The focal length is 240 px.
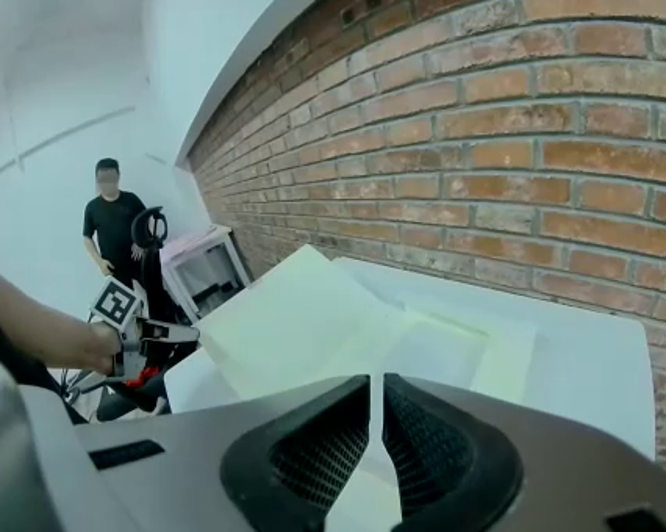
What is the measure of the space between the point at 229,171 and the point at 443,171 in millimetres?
1288

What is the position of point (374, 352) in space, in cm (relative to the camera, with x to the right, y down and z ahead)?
(7.1, 15.7, 40.8)

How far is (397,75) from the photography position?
0.38m

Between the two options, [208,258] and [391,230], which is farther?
[208,258]

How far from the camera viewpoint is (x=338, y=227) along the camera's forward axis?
30.22 inches

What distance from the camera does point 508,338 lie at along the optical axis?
1.068ft

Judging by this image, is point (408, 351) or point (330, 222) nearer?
point (408, 351)

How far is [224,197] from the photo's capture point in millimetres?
1625

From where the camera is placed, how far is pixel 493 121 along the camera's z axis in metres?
0.30

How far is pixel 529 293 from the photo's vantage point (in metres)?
0.38

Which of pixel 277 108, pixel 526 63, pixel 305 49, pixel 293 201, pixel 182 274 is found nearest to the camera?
pixel 526 63

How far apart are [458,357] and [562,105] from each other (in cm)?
43.1

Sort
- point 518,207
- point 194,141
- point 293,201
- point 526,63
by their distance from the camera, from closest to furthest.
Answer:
point 526,63
point 518,207
point 293,201
point 194,141

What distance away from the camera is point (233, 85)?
866 millimetres

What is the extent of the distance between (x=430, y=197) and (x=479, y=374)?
0.36 metres

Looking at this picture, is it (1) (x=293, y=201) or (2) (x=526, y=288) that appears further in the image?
(1) (x=293, y=201)

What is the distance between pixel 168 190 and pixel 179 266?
79.9 cm

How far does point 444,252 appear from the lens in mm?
502

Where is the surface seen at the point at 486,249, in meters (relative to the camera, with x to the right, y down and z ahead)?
(0.310, -0.033, 0.416)

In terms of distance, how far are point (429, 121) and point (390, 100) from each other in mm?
102

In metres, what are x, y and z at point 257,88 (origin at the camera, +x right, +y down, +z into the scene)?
(-0.302, -0.647, 0.754)

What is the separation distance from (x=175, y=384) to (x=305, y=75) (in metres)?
0.83

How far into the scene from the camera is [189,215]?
7.603ft
